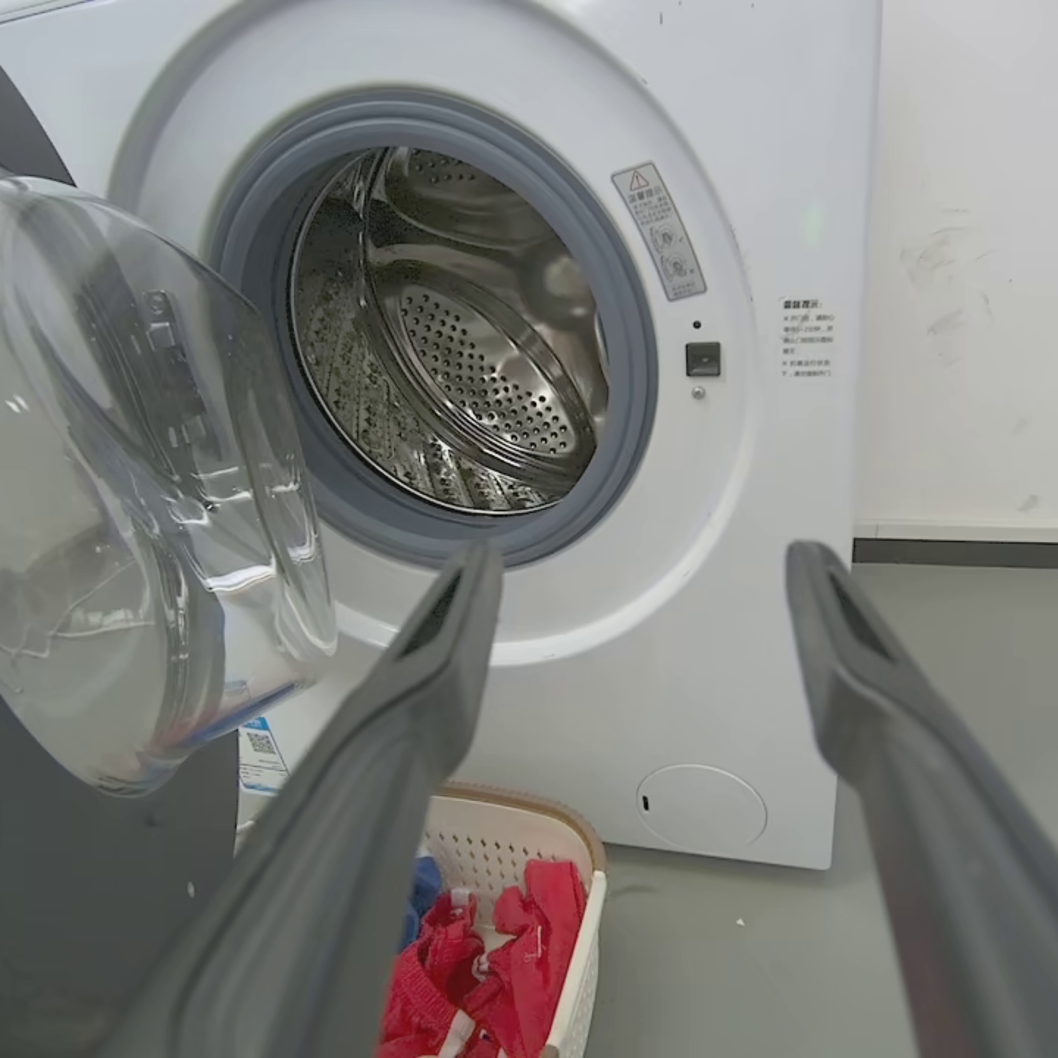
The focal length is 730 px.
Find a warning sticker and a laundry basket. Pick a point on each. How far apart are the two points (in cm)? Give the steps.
Warning sticker: pixel (639, 181), depth ~ 42.7 cm
Laundry basket: pixel (495, 828), depth ~ 59.4 cm
Offset across the image ~ 46.8 cm
Depth offset = 59.4 - 42.7 = 16.7 cm
Straight-line distance = sqrt(offset across the image**2 + depth offset**2) = sqrt(46.8**2 + 16.7**2) = 49.7 cm
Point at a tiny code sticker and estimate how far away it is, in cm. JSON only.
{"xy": [260, 761], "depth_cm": 72.8}
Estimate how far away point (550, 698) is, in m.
0.603
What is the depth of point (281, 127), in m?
0.467
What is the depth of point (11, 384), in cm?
24.1
